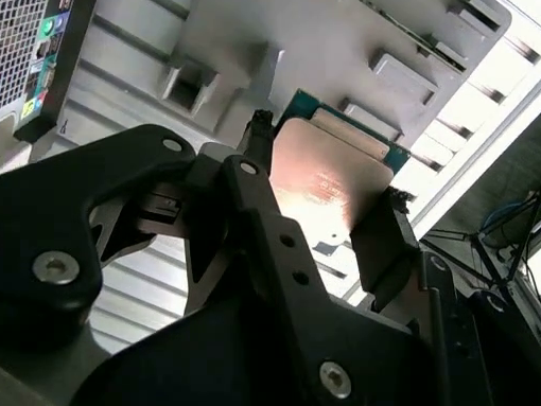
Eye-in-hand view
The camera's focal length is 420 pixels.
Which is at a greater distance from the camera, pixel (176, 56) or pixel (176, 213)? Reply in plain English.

Farther: pixel (176, 56)

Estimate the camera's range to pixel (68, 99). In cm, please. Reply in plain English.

About 37.8 centimetres from the camera.

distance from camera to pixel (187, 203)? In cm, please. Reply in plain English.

It's about 10.4 centimetres away.

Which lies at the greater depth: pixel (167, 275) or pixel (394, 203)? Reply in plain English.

It would be pixel (167, 275).

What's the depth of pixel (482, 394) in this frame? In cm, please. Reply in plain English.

It's 7.3 centimetres away.

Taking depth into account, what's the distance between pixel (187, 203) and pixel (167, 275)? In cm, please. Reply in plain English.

Roughly 39.9 centimetres in a straight line.

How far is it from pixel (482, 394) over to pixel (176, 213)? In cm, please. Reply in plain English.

roughly 7.6 centimetres

